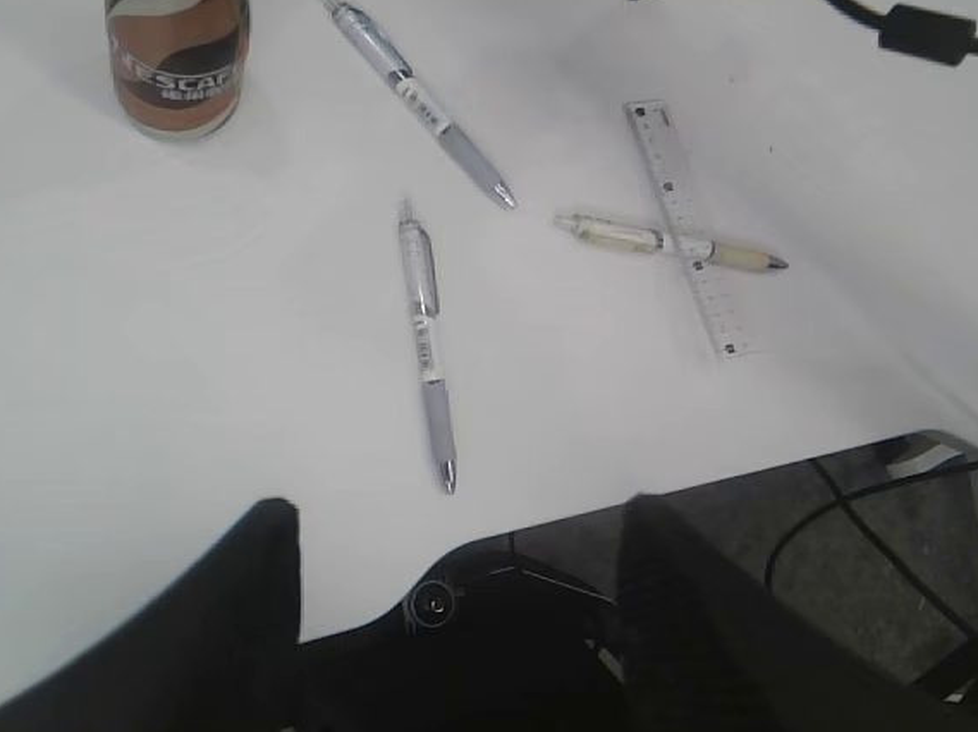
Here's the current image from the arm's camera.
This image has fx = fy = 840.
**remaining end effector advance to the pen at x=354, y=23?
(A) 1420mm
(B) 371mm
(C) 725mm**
(B) 371mm

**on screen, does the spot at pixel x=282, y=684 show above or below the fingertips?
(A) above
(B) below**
(B) below

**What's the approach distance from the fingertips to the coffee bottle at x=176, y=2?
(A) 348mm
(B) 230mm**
(B) 230mm

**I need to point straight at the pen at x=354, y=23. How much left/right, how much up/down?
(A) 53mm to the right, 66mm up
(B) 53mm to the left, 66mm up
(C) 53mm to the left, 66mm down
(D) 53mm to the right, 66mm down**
(B) 53mm to the left, 66mm up

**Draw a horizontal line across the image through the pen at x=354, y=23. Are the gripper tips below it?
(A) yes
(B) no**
(A) yes

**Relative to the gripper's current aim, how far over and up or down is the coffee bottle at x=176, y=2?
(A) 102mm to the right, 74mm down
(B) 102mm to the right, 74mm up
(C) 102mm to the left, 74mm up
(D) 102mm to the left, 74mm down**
(C) 102mm to the left, 74mm up

